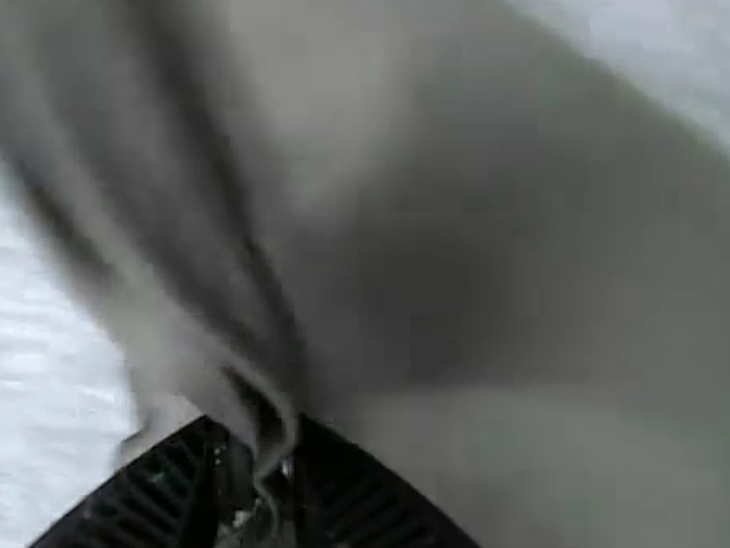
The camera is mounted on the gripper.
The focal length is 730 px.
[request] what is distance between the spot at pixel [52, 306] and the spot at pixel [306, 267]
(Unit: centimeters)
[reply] About 4.7 cm apart.
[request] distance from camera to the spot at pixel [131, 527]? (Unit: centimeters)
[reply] Roughly 9.3 cm.
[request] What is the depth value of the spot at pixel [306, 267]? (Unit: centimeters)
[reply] It's roughly 12.0 cm from the lens.
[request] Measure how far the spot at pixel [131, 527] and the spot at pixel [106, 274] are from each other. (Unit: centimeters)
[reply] Around 4.2 cm.
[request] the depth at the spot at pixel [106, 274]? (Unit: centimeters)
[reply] Estimated at 11.6 cm.
